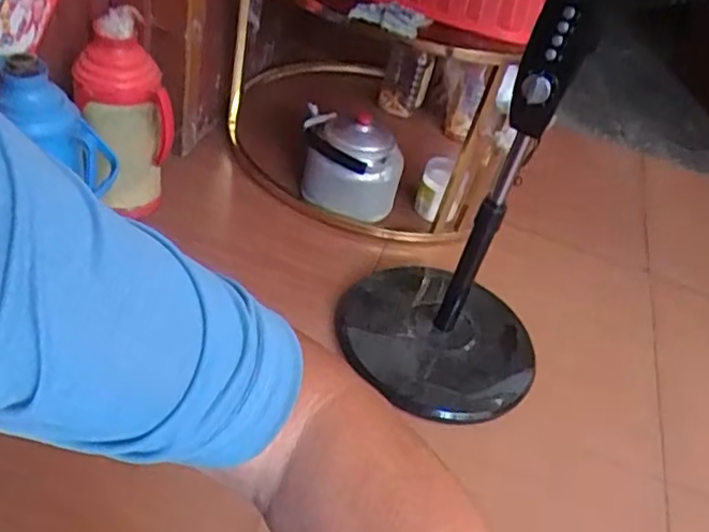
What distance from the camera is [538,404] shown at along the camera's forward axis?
1.311 meters

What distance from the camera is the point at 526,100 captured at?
0.886 meters

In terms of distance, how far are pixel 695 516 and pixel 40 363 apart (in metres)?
1.200

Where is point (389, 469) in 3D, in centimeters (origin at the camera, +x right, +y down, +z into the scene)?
(1.4, 8.2, 27.5)

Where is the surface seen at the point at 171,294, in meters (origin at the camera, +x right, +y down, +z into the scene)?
(-0.072, 0.011, 0.267)

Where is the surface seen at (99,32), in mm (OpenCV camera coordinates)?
(-403, -368, 1070)

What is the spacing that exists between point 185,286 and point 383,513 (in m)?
0.121

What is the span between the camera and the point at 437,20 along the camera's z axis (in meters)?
1.077

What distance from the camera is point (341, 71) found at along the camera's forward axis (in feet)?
5.684

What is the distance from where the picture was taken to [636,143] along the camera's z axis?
2.120 m

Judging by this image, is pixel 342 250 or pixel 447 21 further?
pixel 342 250

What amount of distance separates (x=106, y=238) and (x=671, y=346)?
4.817 feet

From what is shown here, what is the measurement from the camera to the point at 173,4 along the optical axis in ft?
3.971

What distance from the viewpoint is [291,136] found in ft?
4.436

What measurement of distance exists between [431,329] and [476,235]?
217 millimetres

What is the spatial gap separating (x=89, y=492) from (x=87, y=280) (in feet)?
2.624

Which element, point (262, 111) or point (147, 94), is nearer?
point (147, 94)

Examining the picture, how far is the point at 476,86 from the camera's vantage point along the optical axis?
1525 millimetres

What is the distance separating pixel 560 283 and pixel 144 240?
3.748 ft

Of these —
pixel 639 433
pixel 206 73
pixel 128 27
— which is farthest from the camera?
pixel 206 73

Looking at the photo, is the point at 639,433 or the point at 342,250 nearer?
the point at 639,433

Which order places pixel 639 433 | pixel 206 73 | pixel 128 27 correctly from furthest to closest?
pixel 206 73 → pixel 639 433 → pixel 128 27

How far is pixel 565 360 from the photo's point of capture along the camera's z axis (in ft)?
4.341
